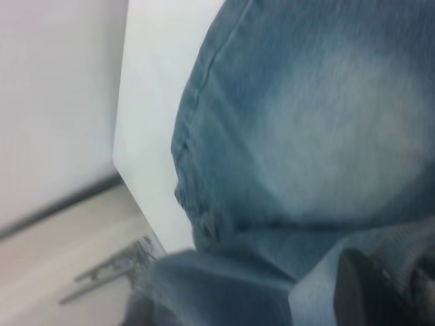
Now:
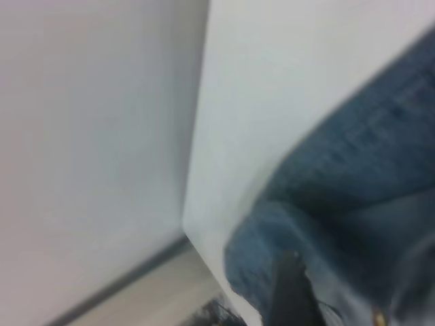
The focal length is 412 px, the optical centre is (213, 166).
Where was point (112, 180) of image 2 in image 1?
[36, 78]
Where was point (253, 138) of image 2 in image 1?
[179, 20]
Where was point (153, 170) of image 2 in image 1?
[83, 78]
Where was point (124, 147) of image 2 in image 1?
[49, 38]
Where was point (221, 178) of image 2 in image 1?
[150, 83]
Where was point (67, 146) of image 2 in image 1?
out of view
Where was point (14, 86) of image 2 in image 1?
out of view
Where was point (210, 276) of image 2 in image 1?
[139, 214]
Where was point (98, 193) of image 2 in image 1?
[20, 91]
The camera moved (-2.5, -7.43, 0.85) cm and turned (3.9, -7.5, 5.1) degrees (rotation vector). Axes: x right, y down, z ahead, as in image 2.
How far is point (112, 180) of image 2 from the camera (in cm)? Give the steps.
In image 1: (36, 78)
Lens distortion: small
With the camera's turn undone = (36, 78) rotated by (-3.9, 7.5, -5.1) degrees = (93, 123)
Parallax in y = 123 - 180 = -57 px
Pixels from centre = 123 - 166 = -43 px
Depth = (focal length * move down - pixels from centre * move ahead) / parallax = (412 * (-7.43) - (-43) * 0.85) / (-57) = (-3061.16 - (-36.55)) / (-57) = -3024.61 / (-57) = 53.1 cm
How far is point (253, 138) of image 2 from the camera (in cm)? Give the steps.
In image 1: (179, 20)
Lens distortion: small
With the camera's turn undone = (179, 20) rotated by (-3.9, 7.5, -5.1) degrees = (222, 53)
Parallax in y = 53 - 138 = -85 px
Pixels from centre = 53 - 166 = -113 px
Depth = (focal length * move down - pixels from centre * move ahead) / parallax = (412 * (-7.43) - (-113) * 0.85) / (-85) = (-3061.16 - (-96.05)) / (-85) = -2965.11 / (-85) = 34.9 cm
